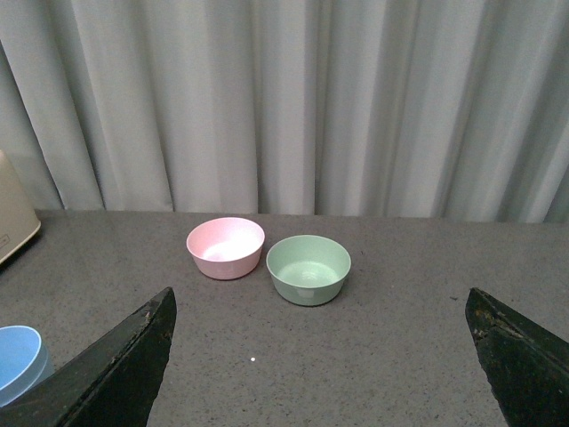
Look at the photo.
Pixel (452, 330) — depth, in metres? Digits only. 0.453
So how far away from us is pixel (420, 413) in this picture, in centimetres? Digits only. 35.8
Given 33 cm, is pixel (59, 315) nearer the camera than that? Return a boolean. False
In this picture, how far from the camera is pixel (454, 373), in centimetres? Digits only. 39.9
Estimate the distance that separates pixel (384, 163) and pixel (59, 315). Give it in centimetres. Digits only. 59.9
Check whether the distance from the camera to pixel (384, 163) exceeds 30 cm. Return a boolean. True
